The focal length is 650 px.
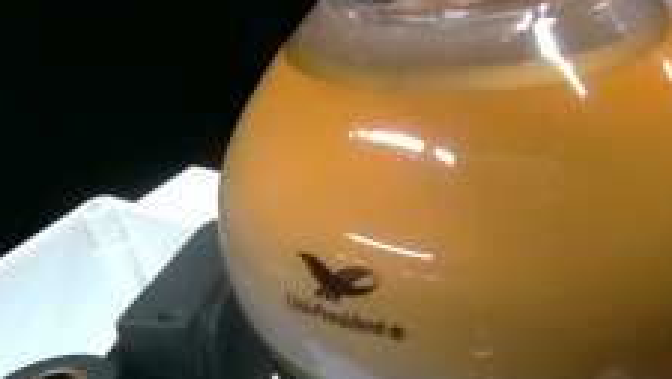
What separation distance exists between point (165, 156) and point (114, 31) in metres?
0.245

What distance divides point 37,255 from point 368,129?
35.4 cm

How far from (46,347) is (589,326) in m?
0.383

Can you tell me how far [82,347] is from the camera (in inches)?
15.81

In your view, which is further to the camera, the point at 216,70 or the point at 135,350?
the point at 216,70

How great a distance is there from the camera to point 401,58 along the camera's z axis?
0.214 feet

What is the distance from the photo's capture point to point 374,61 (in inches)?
2.63

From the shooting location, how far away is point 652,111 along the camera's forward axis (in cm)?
5.9

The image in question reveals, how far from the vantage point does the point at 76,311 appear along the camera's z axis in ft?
1.298

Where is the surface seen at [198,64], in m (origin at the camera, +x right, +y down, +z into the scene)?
(-0.262, -0.245, 1.350)

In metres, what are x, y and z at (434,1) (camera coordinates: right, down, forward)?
(0.010, -0.019, 0.066)

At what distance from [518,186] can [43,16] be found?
117.6 cm

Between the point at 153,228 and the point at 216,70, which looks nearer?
the point at 153,228

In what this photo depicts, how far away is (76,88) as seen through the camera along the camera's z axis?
1.163 meters

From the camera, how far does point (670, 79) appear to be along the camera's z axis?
0.061m

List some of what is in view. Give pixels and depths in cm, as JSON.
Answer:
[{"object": "bottle", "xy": [488, 219], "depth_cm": 5.8}]

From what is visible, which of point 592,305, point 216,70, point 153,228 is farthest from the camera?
point 216,70

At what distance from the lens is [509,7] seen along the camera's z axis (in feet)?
0.209
